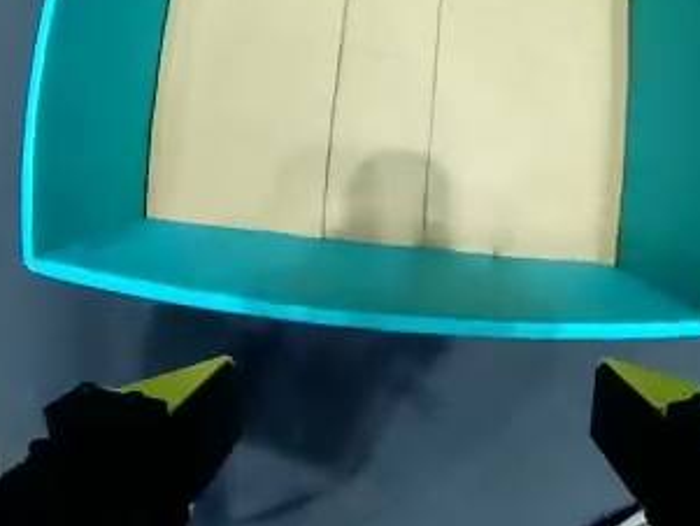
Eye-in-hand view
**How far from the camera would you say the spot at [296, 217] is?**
0.345 metres.

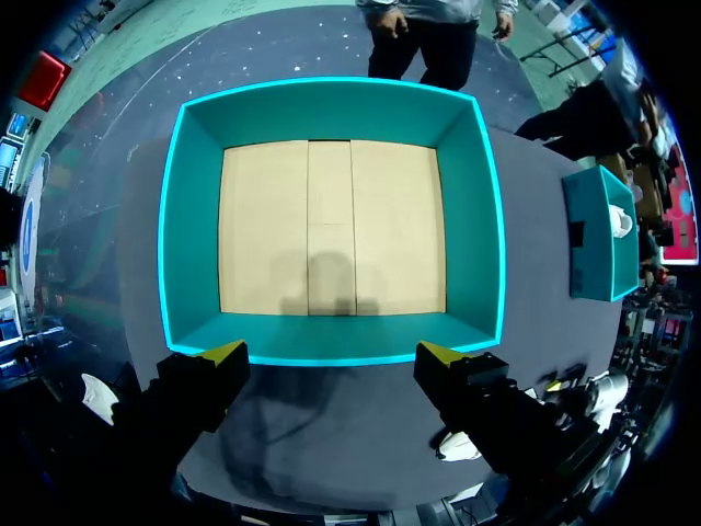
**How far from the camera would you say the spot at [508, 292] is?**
0.350 metres.

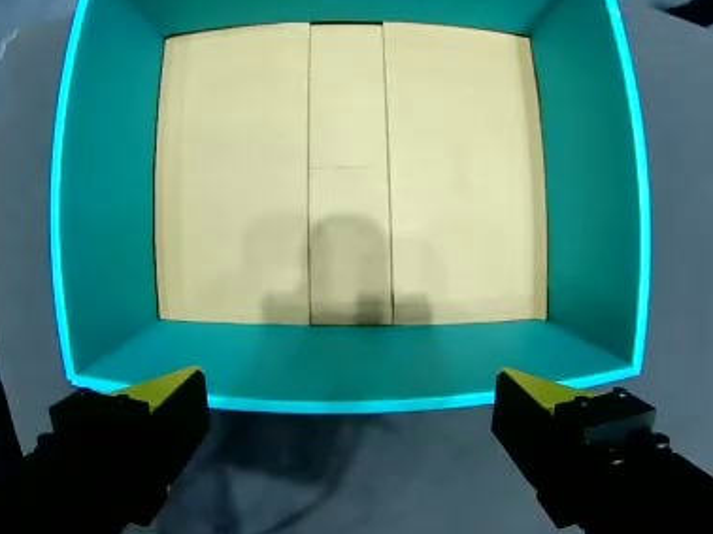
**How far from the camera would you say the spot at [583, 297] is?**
0.274 metres.

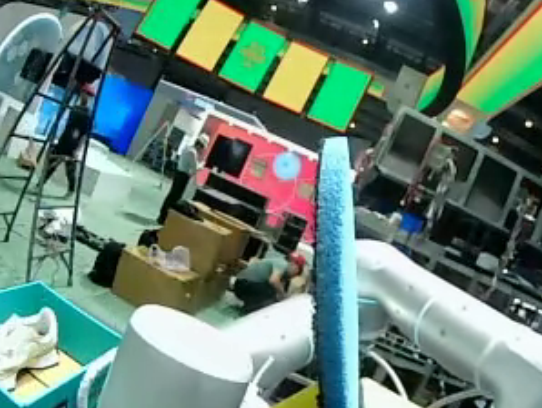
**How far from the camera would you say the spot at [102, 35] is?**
2.356 metres.

